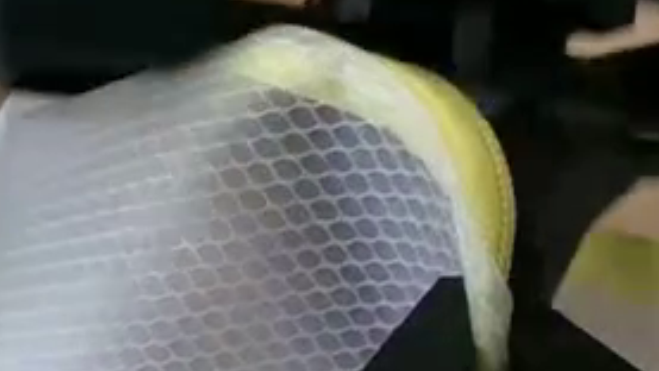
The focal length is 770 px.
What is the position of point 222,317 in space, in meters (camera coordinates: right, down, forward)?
(-0.018, 0.023, 0.134)

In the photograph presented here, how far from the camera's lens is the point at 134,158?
13.9 centimetres

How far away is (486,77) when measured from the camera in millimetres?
146

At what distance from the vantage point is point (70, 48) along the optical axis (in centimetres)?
12.5

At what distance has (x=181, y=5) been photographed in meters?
0.13

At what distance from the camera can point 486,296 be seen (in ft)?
0.30

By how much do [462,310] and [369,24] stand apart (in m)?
0.07

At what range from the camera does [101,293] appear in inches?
5.68

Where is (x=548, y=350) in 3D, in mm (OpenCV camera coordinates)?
(23, 17, 78)

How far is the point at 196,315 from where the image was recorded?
0.447 feet

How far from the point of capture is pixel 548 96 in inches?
5.92

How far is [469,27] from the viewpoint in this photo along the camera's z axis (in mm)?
148

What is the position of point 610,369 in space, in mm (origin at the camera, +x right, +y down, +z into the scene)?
(27, 18, 73)
